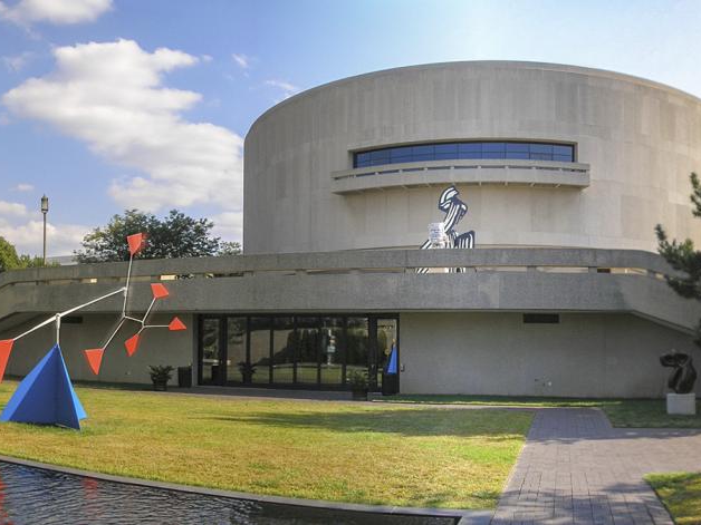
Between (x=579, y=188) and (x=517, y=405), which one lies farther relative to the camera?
(x=579, y=188)

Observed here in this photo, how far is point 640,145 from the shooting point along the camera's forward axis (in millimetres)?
35210

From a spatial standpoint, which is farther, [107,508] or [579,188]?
[579,188]

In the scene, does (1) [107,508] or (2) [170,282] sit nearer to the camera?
(1) [107,508]

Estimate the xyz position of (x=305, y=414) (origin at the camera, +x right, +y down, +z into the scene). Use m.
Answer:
(-1.13, 3.78, 18.88)

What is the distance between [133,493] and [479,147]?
27585mm

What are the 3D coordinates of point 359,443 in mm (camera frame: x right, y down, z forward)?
(170, 3270, 13727)

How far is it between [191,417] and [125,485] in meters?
7.57

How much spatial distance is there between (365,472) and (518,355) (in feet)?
49.4

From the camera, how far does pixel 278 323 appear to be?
26.8 meters

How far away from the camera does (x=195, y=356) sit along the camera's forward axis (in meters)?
28.3

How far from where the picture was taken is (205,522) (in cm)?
828

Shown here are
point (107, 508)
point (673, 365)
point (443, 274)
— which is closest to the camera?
point (107, 508)

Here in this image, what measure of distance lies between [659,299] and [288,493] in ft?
55.9

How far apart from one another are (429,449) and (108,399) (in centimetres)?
1222

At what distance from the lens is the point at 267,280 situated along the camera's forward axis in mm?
25330

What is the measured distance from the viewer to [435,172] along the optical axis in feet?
110

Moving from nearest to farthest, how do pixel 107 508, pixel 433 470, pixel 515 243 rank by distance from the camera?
pixel 107 508
pixel 433 470
pixel 515 243

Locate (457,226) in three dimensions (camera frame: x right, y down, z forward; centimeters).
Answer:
(464, -156, 3322)

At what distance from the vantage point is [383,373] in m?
24.8

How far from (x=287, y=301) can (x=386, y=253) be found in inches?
144

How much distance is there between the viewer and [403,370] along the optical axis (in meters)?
25.4

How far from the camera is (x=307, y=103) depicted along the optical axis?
37990 millimetres
